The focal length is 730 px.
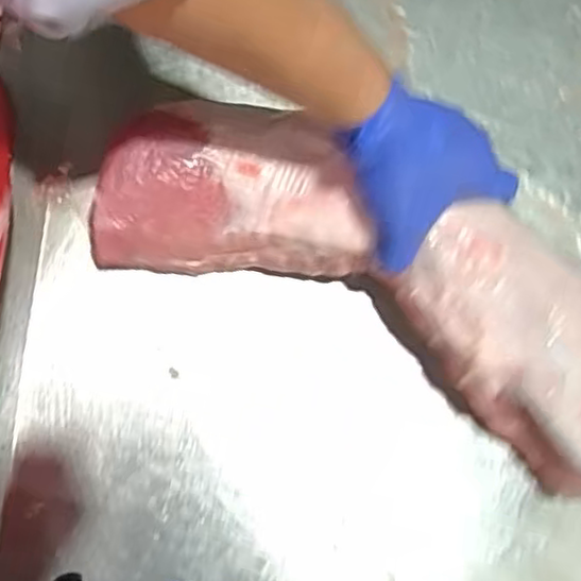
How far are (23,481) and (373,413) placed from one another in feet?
0.825

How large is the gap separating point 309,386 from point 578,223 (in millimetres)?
237

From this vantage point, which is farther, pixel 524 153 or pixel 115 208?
pixel 524 153

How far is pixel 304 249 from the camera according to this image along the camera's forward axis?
0.495 m

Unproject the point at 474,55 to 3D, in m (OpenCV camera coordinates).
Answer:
(0.145, -0.188, 0.594)

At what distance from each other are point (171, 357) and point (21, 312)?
11.3 cm

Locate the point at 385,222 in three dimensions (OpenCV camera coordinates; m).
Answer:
(0.057, -0.042, 0.458)

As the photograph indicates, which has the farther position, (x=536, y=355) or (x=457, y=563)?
(x=457, y=563)

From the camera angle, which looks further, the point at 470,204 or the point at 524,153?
the point at 524,153

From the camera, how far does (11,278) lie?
0.517m

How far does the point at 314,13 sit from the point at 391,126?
8.6 centimetres

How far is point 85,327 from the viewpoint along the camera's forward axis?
1.712 feet

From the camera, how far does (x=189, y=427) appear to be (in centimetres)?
51.5

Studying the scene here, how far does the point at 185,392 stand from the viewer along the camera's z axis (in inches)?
20.51

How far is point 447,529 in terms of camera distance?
20.87 inches

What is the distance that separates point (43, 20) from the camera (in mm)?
309

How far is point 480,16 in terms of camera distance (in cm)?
59.6

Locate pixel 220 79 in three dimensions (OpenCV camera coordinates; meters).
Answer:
(-0.056, -0.166, 0.566)

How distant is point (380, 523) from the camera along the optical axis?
53.0 cm

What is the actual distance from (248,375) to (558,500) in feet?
0.762

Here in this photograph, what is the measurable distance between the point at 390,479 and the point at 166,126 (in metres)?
0.295
